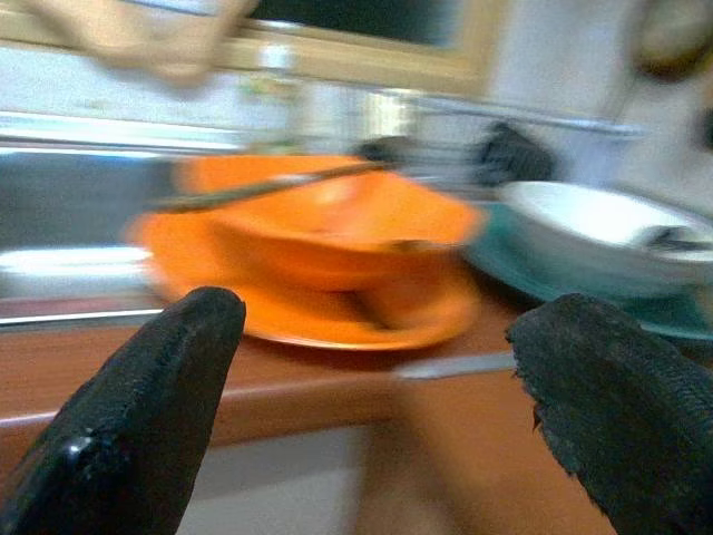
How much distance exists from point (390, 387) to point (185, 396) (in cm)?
19.2

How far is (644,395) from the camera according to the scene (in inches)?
2.57

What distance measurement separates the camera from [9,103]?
0.600m

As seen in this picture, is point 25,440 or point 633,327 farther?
point 25,440

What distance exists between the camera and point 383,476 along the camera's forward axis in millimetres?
314

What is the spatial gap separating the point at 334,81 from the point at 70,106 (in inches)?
15.06

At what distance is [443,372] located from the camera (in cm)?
25.6

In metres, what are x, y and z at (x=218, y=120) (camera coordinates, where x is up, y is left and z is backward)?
(0.218, 0.211, -0.685)

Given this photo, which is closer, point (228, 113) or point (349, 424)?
point (349, 424)

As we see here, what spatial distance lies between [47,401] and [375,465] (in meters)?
0.205

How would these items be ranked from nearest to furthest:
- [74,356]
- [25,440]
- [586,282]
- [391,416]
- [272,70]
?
1. [25,440]
2. [74,356]
3. [391,416]
4. [586,282]
5. [272,70]

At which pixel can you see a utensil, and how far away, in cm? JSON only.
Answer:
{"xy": [267, 188], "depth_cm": 28.2}

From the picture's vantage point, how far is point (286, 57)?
0.575m

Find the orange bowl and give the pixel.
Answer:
[333, 234]

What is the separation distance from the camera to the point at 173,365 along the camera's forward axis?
0.069 metres

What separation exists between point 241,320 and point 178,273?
0.196m

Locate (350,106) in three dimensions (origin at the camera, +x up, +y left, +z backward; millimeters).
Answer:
(257, 11, -735)

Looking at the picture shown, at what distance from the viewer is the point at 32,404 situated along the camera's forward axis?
19.8cm

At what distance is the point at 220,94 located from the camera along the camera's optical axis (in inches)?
26.43
